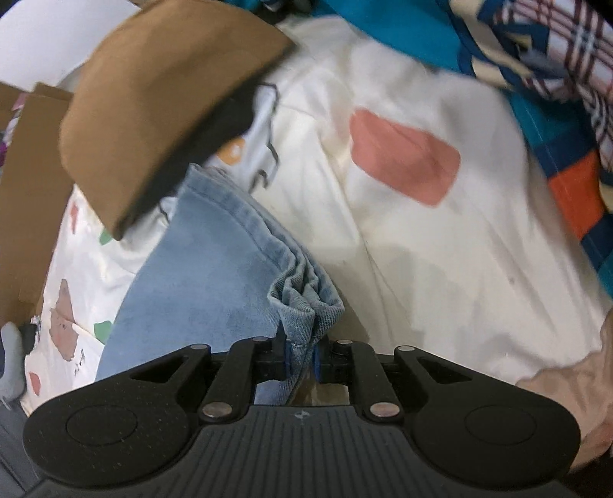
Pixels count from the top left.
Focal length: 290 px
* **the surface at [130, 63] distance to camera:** 208mm
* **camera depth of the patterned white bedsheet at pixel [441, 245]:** 146mm
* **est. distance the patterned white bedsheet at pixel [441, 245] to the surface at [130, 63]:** 349mm
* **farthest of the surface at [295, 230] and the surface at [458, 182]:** The surface at [295, 230]
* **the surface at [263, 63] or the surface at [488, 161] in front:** The surface at [488, 161]
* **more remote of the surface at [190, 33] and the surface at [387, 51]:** The surface at [190, 33]
